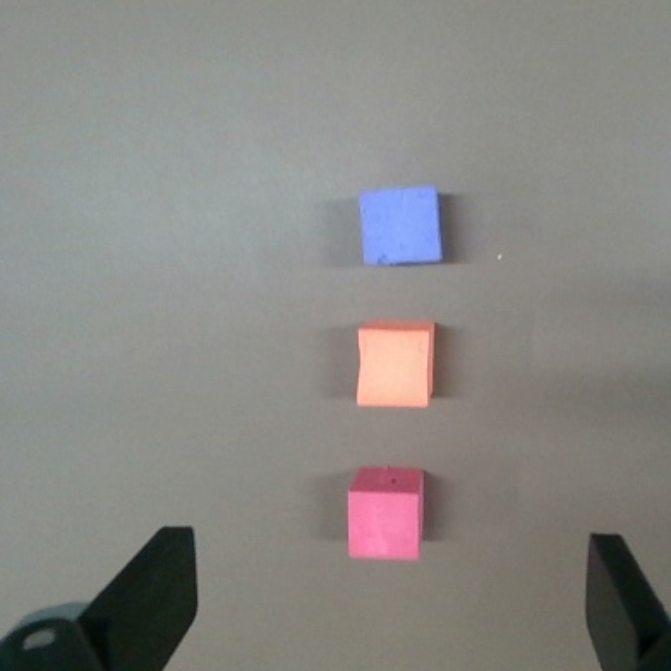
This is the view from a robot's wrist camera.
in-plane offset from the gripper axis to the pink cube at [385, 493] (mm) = left: 32, down: 118
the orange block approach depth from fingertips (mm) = 374
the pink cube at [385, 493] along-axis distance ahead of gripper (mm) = 387
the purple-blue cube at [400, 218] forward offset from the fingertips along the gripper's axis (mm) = 376
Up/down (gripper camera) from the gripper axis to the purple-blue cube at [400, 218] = up
